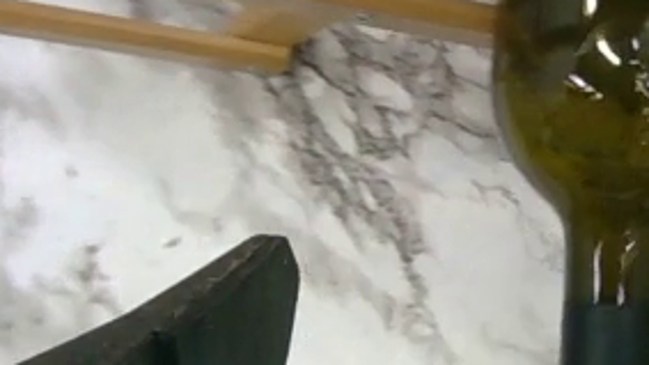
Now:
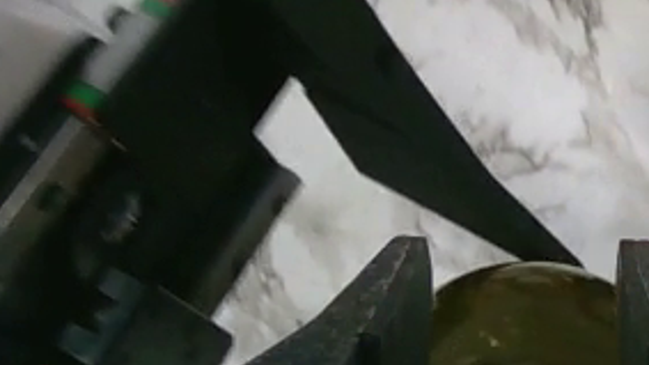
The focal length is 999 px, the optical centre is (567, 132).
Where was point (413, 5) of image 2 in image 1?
[147, 253]
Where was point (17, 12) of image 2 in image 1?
out of view
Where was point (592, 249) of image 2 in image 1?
out of view
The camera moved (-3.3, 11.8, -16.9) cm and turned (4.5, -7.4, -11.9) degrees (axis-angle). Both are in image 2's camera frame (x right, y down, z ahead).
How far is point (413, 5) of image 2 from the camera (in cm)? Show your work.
Same point in image 1: (147, 253)
Lens distortion: small
With the camera's turn undone = (147, 253) rotated by (-4.5, 7.4, 11.9) degrees = (265, 252)
Disparity in y = 252 - 5 = 247 px
Pixels from centre = 252 - 132 = 120 px
Depth = (focal length · move down - pixels from centre · move ahead) / disparity = (999 · 11.8 - 120 · (-16.9)) / 247 = (11788.2 - (-2028)) / 247 = 13816.2 / 247 = 55.9 cm
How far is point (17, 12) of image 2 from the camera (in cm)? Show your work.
Same point in image 1: out of view, so can't triangulate
Estimated depth ≈ 18.5 cm
